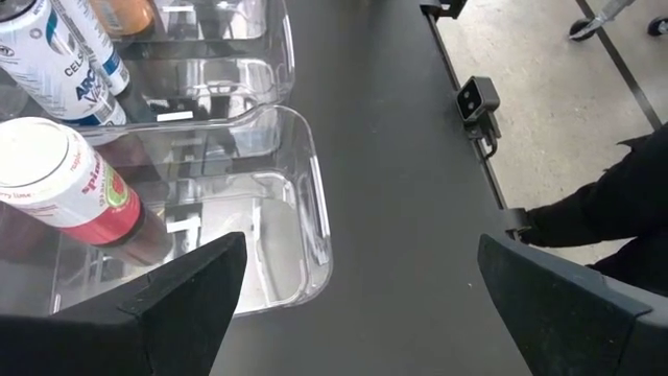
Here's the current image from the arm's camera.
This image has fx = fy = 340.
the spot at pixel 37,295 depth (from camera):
282 millimeters.
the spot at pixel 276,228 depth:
353 millimeters.
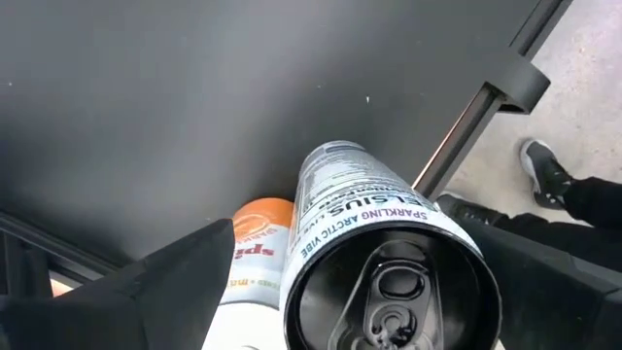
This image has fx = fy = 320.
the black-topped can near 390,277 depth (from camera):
75 millimeters.
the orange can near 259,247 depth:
145 millimeters.
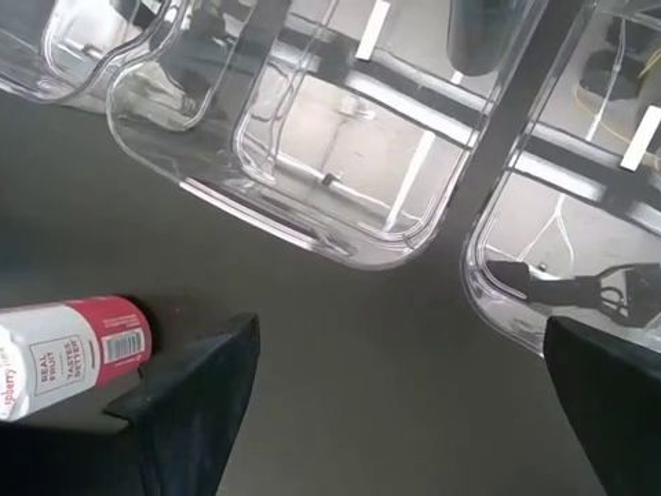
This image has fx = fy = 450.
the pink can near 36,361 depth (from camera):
234 millimeters.
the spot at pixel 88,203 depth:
350 millimeters.
